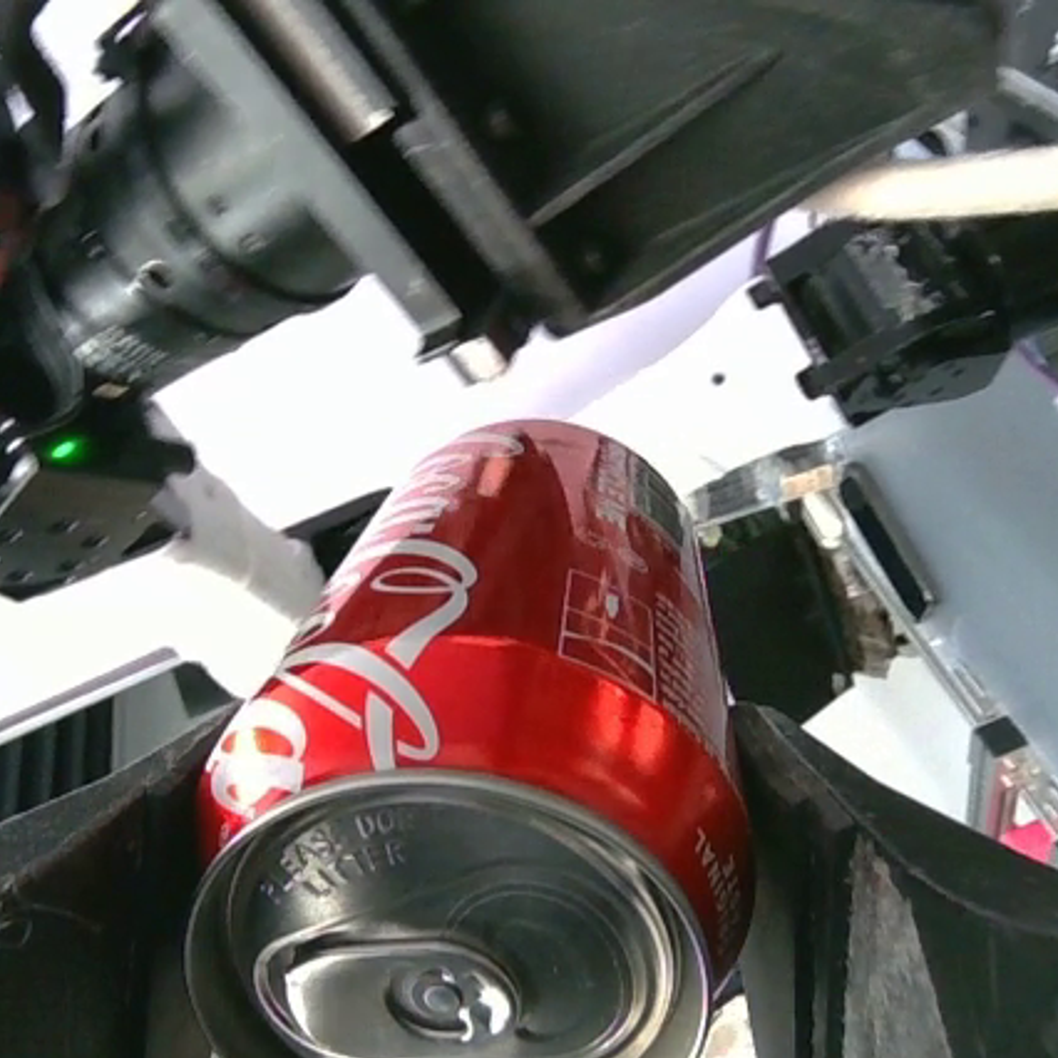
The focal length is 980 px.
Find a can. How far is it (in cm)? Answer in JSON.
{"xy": [468, 920], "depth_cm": 9.5}
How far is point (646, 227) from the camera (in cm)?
17.9
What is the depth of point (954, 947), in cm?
6.2
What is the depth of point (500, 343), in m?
0.18
